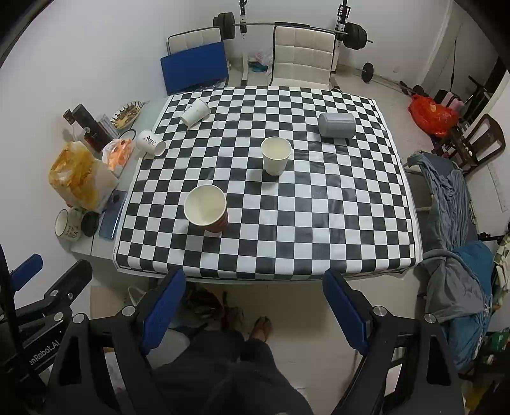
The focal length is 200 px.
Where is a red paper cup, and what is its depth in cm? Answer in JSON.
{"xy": [206, 202], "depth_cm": 42.1}
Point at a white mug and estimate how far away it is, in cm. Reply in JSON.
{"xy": [149, 141], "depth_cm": 53.7}
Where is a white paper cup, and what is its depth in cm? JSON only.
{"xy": [277, 149], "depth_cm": 46.7}
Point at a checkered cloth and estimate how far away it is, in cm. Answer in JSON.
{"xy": [337, 208], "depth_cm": 49.2}
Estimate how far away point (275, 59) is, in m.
1.023
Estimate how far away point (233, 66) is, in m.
1.994
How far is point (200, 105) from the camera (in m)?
0.574
